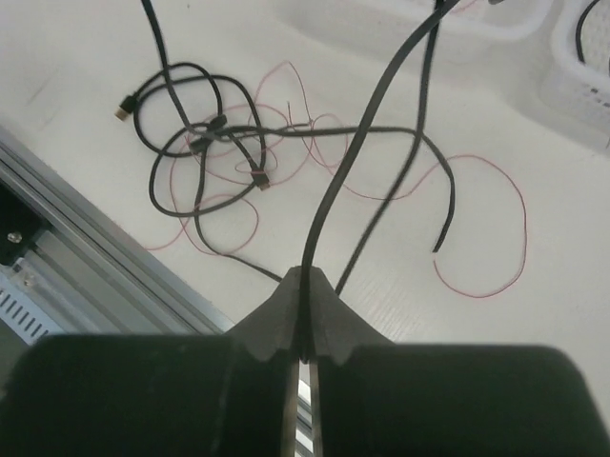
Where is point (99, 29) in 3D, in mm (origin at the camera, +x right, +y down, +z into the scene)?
(-271, -268, 483)

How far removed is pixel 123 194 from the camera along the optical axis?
17.44 inches

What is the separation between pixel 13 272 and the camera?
0.435 meters

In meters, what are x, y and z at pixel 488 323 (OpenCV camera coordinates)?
(0.192, 0.094, 0.388)

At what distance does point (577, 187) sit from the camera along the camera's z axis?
0.405 metres

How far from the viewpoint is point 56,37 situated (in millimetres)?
487

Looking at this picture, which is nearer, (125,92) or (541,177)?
(541,177)

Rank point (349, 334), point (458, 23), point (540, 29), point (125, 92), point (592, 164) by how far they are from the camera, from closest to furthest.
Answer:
point (349, 334) < point (458, 23) < point (540, 29) < point (592, 164) < point (125, 92)

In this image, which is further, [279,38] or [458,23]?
[279,38]

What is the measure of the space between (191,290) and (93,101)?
0.902ft

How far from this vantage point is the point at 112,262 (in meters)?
0.431

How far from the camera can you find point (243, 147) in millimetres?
429

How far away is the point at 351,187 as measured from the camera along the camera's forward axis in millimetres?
424

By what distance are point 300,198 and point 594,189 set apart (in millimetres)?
323

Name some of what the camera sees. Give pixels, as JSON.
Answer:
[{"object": "black cable", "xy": [355, 152]}]

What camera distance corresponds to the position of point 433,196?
0.415 m

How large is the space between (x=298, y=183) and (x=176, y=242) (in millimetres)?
156

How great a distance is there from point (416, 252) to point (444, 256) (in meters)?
0.030
